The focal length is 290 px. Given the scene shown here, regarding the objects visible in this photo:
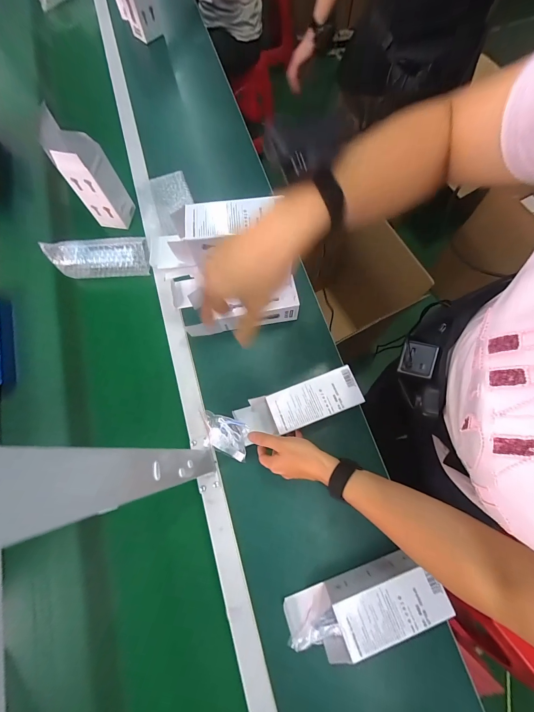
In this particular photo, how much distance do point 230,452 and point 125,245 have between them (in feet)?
1.607

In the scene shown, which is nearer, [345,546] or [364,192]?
[364,192]

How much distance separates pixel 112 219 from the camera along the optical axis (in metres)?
0.678

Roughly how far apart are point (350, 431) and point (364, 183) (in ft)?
1.440

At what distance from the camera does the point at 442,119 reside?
0.873 ft

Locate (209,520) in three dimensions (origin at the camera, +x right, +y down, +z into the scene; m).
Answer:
(-0.104, 0.298, 0.525)

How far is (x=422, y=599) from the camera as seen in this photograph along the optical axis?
1.388 ft

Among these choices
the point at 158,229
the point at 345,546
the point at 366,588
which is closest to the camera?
the point at 366,588

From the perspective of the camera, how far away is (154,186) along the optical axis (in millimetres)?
724

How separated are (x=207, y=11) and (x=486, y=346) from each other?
5.001 ft

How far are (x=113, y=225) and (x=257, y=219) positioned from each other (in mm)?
436

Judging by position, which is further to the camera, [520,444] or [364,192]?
[364,192]

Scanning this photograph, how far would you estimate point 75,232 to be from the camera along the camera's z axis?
74.4cm

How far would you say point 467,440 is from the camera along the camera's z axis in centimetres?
25.8

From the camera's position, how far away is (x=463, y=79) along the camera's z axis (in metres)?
0.728

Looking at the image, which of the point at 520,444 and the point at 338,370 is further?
the point at 338,370

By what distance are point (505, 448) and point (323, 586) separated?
42.8 centimetres

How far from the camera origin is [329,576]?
495 millimetres

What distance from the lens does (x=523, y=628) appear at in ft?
0.834

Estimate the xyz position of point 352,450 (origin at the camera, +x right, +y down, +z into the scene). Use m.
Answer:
(0.167, 0.184, 0.568)

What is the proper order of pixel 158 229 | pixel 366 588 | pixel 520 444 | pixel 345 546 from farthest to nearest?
pixel 158 229, pixel 345 546, pixel 366 588, pixel 520 444

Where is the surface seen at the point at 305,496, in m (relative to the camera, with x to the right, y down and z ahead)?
(0.070, 0.258, 0.535)

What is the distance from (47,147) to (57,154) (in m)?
0.022
